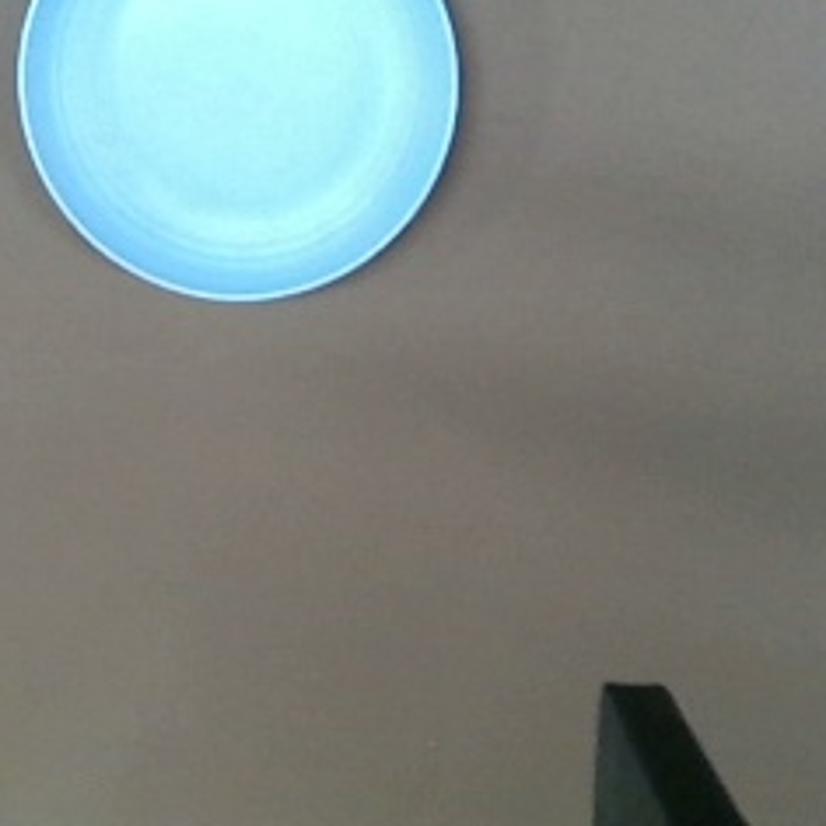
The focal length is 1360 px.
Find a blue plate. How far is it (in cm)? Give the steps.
Location: (239, 78)
Opposite edges: (19, 82), (460, 82)
Apparent size = 460 - 19 = 441 px
Actual size: about 20.3 cm
Distance from the camera = focal length * actual size / apparent size = 1360 * 20.3 / 441 = 62.6 cm
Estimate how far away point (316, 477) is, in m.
0.680
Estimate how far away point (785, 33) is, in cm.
62.3
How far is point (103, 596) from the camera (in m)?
0.700
